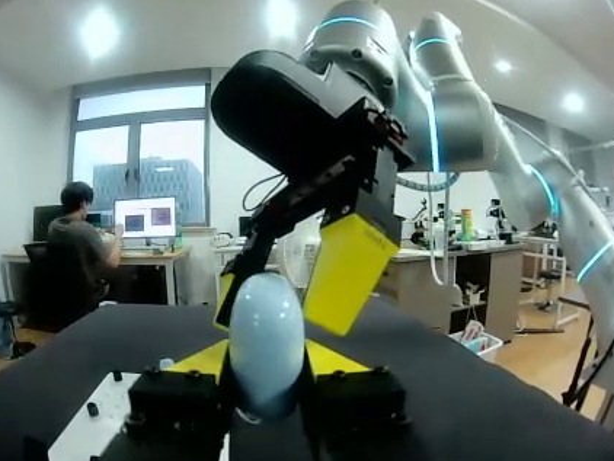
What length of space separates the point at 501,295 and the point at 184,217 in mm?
2743

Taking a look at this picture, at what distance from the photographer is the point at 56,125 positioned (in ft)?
7.630

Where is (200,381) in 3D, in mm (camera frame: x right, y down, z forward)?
(-29, 43, 75)

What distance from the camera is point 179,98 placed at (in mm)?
2722

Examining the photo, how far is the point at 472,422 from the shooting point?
8.76 inches

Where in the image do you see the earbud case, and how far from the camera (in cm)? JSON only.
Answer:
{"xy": [266, 341], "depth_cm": 8.9}

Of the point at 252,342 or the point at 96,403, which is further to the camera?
the point at 96,403

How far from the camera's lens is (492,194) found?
10.210 feet

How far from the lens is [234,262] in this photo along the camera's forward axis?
0.652 feet

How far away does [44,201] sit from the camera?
2.207 m

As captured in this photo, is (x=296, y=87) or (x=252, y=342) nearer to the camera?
(x=252, y=342)

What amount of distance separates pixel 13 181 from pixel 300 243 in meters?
2.622

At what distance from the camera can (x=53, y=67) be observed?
5.890 feet

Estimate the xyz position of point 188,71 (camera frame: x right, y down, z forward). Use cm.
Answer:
(-115.5, -162.0, 263.4)

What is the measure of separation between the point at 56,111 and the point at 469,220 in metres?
3.913

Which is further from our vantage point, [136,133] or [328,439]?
[136,133]

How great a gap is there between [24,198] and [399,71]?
311.8 centimetres

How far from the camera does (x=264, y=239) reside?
0.211 m
